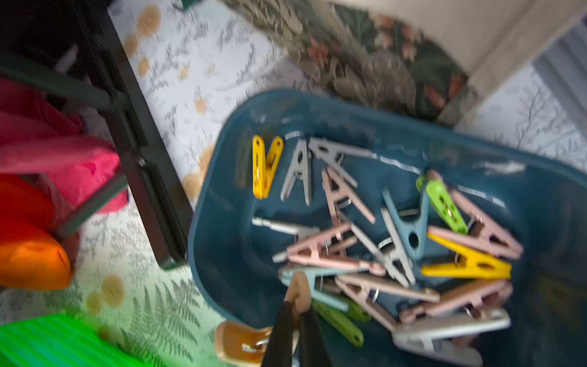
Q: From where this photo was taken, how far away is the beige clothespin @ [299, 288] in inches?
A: 3.5
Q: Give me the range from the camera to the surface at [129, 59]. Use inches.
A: 11.7
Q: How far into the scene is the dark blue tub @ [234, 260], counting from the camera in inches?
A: 8.3
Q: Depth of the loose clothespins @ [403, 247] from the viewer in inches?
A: 6.9
